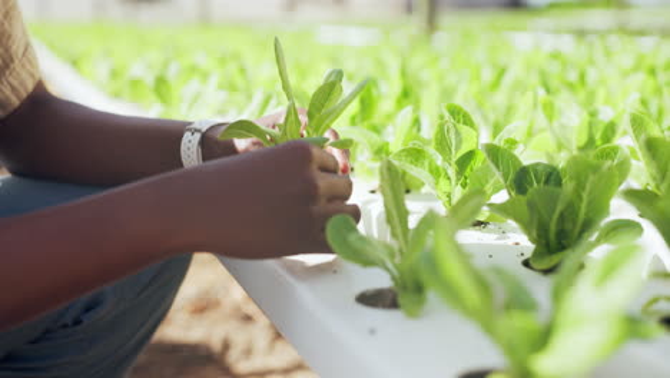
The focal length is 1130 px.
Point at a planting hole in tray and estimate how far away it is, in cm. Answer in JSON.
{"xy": [380, 298], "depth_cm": 78.2}
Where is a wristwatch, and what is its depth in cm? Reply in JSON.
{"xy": [195, 141], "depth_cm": 105.6}
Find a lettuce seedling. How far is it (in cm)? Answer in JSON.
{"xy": [391, 252], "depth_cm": 76.6}
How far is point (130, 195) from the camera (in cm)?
78.0
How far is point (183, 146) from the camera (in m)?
1.061
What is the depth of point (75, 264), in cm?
77.1
